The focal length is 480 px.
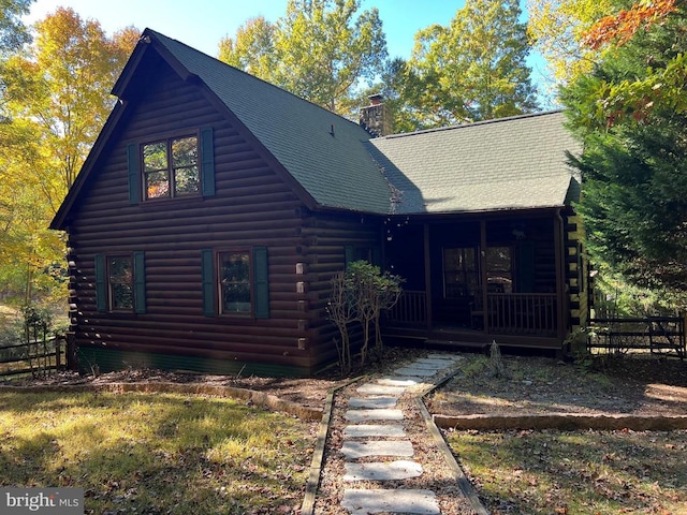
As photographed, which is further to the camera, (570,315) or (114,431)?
(570,315)

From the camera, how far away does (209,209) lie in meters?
11.1

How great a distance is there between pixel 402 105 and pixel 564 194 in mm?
21606

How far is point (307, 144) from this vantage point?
12.4 meters

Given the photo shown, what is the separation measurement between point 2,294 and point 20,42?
24818mm

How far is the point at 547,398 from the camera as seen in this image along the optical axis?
25.5 feet

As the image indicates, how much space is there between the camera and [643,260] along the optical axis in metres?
8.96

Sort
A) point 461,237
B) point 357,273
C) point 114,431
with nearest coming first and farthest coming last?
point 114,431 < point 357,273 < point 461,237

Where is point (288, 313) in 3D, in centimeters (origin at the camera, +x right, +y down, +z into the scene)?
(-118, 120, 1015)

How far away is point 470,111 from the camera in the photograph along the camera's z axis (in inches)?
1148

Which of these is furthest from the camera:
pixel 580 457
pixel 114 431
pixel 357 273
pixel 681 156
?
pixel 357 273

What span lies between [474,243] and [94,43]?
18833 millimetres

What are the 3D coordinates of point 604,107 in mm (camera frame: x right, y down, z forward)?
(3743, -2144, 6832)

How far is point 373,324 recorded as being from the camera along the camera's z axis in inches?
492

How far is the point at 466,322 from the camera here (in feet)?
42.8

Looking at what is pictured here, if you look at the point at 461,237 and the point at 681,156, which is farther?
the point at 461,237

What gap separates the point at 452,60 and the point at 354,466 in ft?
95.1

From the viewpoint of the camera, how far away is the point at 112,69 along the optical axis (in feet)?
71.2

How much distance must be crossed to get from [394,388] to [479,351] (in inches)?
156

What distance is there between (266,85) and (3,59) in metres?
9.36

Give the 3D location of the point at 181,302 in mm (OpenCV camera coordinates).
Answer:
(-3933, 1085, 11617)

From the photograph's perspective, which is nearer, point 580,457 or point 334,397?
point 580,457

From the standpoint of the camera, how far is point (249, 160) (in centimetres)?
1053
